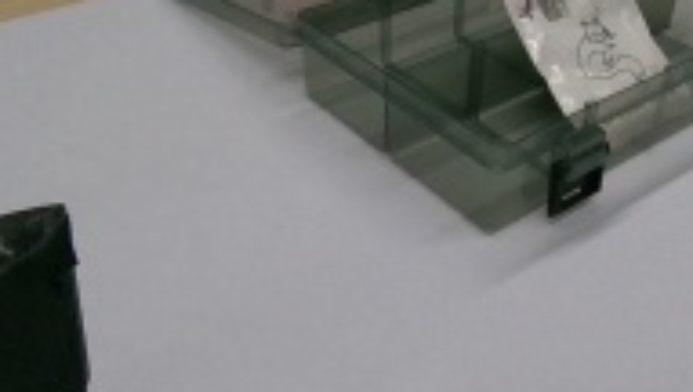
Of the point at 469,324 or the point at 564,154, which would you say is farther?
the point at 564,154

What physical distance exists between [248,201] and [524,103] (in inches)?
5.44

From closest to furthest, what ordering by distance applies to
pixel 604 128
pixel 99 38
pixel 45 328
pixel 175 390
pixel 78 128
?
pixel 45 328 < pixel 175 390 < pixel 604 128 < pixel 78 128 < pixel 99 38

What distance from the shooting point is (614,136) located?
0.311 meters

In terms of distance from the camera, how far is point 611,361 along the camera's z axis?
0.245 m

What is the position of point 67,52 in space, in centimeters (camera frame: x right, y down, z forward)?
(-13.6, -7.0, 40.1)

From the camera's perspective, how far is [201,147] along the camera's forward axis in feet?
1.117

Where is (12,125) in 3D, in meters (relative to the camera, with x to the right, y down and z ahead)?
(-0.142, -0.030, 0.352)

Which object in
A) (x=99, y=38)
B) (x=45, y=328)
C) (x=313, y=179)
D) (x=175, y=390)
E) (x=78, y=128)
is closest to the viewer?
(x=45, y=328)

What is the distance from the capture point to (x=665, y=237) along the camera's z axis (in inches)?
11.46

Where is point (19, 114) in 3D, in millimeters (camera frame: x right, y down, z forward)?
(-142, -35, 359)

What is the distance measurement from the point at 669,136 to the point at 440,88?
0.106 m

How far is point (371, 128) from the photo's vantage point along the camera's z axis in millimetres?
335

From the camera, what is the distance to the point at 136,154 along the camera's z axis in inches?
13.20

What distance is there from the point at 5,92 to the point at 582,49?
26.0cm

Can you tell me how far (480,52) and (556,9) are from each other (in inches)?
1.74

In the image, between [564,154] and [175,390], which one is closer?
[175,390]

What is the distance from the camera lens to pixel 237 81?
38.2 centimetres

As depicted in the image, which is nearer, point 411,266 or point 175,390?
point 175,390

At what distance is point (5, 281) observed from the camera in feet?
0.250

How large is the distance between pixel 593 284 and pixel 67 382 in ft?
0.726

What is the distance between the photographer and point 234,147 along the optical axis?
341 millimetres

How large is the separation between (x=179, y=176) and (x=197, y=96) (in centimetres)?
6.1
